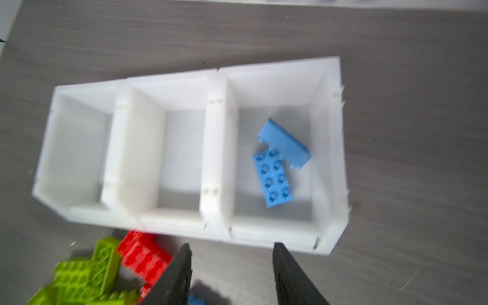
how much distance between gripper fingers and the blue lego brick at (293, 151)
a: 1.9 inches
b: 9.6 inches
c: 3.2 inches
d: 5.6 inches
d
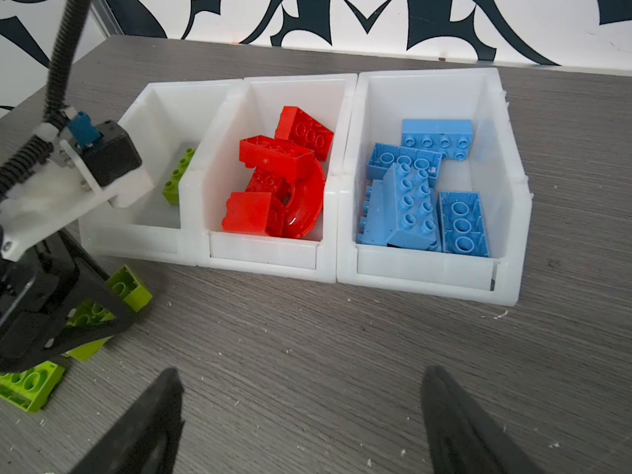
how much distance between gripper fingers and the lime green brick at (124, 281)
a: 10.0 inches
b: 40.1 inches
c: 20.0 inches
a
